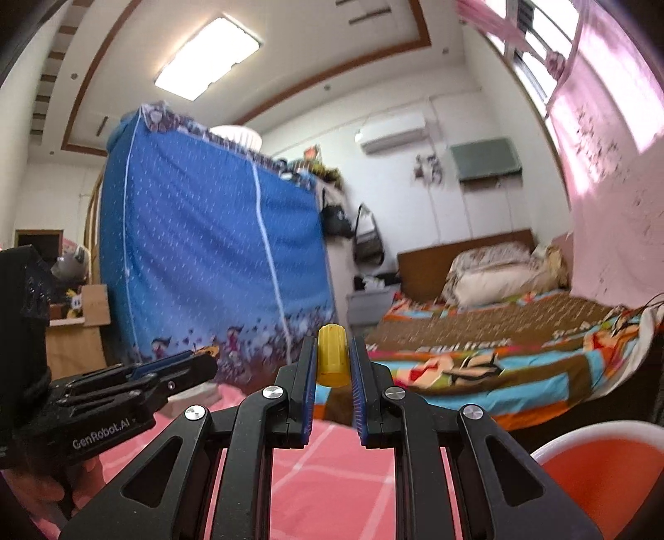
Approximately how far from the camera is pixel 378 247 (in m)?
2.568

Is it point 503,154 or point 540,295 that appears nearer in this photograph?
point 540,295

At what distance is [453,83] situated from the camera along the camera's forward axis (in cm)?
211.1

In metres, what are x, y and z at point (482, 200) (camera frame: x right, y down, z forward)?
(1.533, -0.769, 2.133)

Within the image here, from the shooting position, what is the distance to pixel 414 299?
2.315 metres

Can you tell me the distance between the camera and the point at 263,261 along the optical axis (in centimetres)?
132.0

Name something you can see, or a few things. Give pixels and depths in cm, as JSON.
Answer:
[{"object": "yellow cap", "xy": [333, 354], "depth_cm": 11.3}]

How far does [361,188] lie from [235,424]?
9.486ft

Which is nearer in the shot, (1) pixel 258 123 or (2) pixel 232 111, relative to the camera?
(2) pixel 232 111

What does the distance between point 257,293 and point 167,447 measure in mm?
1213

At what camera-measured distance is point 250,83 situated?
7.926 feet

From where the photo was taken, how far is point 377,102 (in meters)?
2.578

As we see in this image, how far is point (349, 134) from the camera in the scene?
2.777 meters

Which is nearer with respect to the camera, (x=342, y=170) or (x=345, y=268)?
(x=345, y=268)

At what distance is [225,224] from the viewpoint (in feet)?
3.717

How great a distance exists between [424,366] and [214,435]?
0.800 metres

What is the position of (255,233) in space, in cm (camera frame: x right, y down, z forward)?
(-39.1, -23.3, 130.7)

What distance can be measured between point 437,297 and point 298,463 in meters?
2.154
